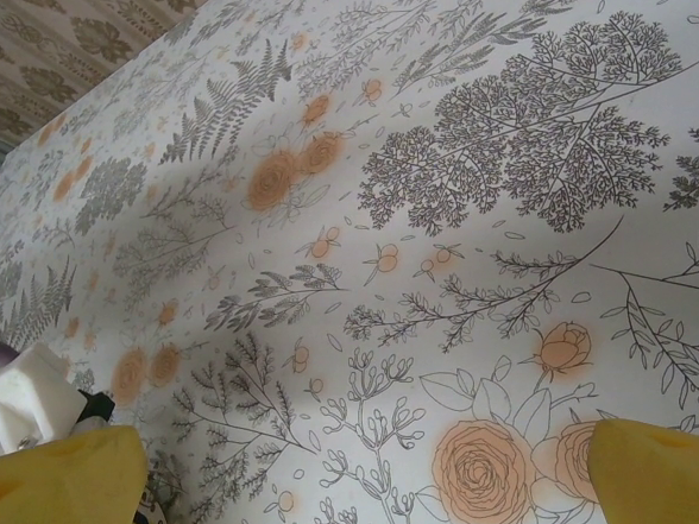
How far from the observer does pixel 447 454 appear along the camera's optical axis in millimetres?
182

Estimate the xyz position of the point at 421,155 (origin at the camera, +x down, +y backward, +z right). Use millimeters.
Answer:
(-56, -245, 38)

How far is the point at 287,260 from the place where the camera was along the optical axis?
27.7 cm

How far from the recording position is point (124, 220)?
42.4 cm

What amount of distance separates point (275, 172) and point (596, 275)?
0.212m

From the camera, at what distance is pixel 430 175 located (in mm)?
237

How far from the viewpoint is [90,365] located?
14.47 inches

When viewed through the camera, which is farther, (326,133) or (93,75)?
(93,75)

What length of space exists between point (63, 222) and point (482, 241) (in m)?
0.478

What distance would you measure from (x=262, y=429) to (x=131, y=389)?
135 mm

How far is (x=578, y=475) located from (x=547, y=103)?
158mm

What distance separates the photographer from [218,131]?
0.381 meters

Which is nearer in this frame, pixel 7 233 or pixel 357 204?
pixel 357 204

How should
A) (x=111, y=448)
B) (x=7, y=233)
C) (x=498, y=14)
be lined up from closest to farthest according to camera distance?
1. (x=111, y=448)
2. (x=498, y=14)
3. (x=7, y=233)

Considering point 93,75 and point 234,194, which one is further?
point 93,75

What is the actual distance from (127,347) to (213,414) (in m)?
0.118

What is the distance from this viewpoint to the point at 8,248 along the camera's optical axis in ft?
1.926

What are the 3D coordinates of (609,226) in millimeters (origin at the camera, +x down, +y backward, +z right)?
(-14, -177, 101)

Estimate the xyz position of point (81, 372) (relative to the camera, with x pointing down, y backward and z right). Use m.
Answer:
(0.088, -0.372, -0.214)

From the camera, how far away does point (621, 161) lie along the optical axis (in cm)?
18.3

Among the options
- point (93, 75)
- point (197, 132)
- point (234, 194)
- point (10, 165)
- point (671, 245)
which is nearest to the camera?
point (671, 245)

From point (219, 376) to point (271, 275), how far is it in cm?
6.7

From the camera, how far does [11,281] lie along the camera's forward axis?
1.770 ft
